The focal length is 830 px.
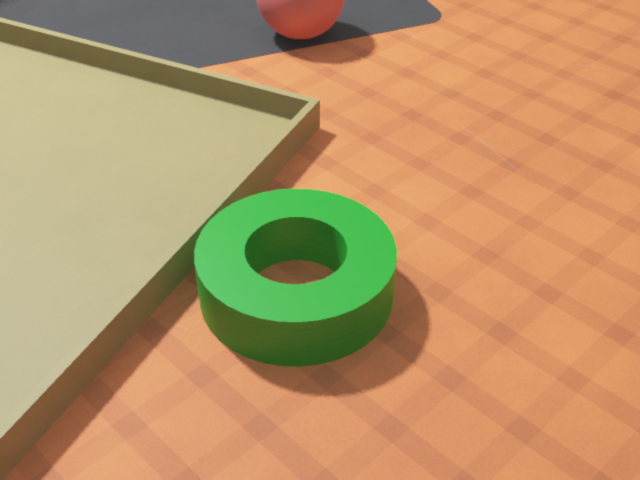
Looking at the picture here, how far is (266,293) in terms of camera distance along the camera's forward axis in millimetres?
241

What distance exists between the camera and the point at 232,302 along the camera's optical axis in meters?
0.238

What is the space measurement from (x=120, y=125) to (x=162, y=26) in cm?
9.7

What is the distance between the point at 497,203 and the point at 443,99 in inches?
2.96

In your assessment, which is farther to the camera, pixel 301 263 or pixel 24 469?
pixel 301 263

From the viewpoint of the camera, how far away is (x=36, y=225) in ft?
0.949

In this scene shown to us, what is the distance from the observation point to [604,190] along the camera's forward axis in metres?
0.312

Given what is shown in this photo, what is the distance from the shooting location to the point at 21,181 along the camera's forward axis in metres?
0.309

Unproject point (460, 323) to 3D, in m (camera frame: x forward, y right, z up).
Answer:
(0.259, 0.044, -0.026)

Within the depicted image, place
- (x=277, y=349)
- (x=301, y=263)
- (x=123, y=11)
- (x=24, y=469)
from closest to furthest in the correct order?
(x=24, y=469), (x=277, y=349), (x=301, y=263), (x=123, y=11)

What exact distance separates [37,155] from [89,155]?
20mm

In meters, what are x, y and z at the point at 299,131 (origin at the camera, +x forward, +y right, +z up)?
(0.326, -0.008, 0.043)

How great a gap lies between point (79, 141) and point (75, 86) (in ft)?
0.147

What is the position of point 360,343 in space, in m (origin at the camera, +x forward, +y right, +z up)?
(0.249, 0.012, -0.031)

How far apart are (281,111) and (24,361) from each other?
0.153m

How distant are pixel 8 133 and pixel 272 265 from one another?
133mm

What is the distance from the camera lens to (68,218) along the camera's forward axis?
0.959 feet

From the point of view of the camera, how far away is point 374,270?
24.9 centimetres

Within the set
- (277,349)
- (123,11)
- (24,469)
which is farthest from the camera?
(123,11)

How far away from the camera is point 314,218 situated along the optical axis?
268 mm

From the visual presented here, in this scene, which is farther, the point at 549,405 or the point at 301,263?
the point at 301,263

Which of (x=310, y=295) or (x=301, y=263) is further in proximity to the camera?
(x=301, y=263)

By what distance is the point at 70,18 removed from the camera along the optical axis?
1.380 ft
